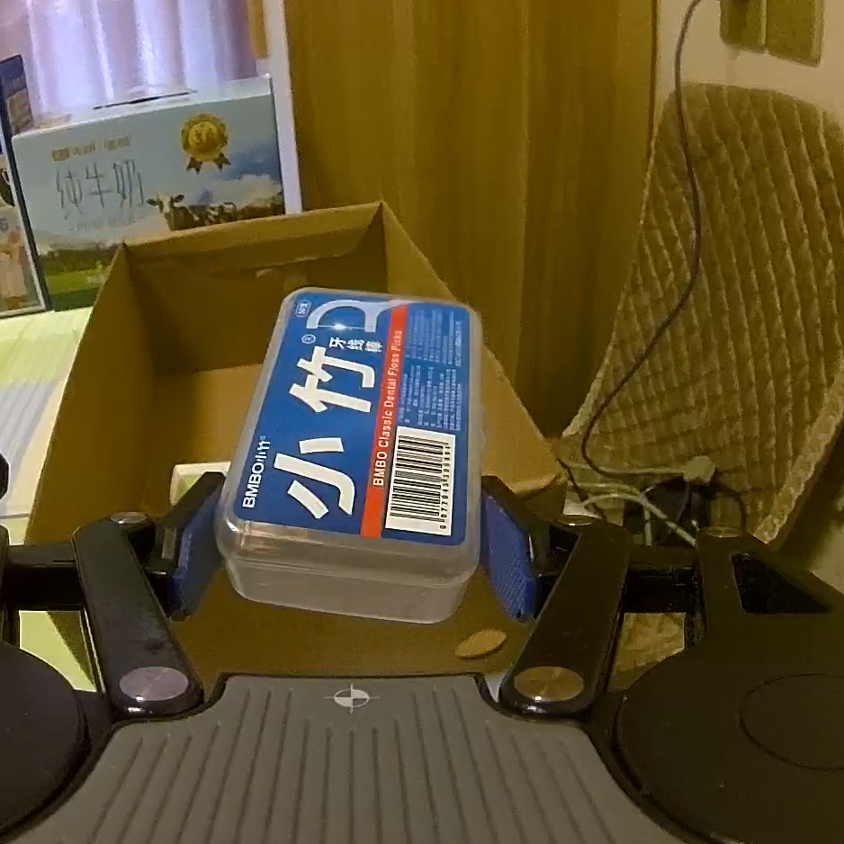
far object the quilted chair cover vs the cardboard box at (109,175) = The cardboard box.
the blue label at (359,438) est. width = 4.2 cm.
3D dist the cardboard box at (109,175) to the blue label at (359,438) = 58.9 cm.
